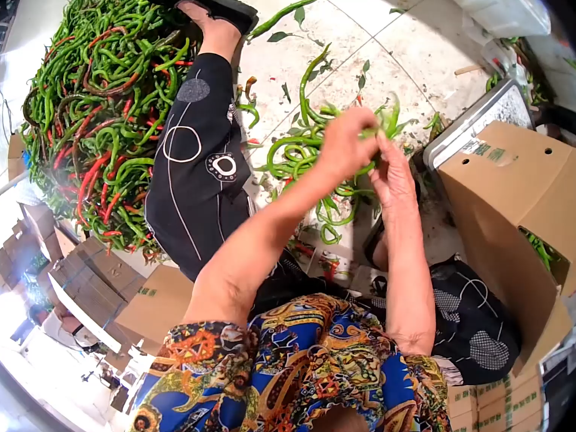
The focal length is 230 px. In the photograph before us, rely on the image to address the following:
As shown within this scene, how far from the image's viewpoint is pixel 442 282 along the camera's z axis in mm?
338

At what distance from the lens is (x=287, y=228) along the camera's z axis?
1.044 feet

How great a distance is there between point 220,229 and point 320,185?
0.157m

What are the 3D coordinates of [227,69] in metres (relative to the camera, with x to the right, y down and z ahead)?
(-0.103, -0.266, 0.348)

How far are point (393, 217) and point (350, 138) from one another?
13.6cm

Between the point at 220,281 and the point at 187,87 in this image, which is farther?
the point at 187,87

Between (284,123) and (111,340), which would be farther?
(111,340)

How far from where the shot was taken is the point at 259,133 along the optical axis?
514 millimetres

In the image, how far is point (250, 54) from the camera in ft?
1.366

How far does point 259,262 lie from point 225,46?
398 mm

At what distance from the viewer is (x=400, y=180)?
1.046ft

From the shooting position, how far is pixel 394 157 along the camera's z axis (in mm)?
320

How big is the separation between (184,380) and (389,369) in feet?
0.720

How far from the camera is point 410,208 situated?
31.8 cm

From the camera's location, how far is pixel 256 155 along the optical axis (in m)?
0.541

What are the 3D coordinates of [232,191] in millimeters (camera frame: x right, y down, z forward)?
(-91, -41, 370)

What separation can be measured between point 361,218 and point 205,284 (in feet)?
1.374

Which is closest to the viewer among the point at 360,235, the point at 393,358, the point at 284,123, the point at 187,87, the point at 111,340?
the point at 393,358

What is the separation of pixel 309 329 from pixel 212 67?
42.4 centimetres

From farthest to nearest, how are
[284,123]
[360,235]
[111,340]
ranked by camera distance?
[111,340] → [360,235] → [284,123]

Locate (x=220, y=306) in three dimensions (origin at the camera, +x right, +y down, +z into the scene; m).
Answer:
(-0.075, 0.102, 0.240)

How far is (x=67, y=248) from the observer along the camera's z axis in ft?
3.191

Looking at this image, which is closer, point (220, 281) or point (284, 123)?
point (220, 281)
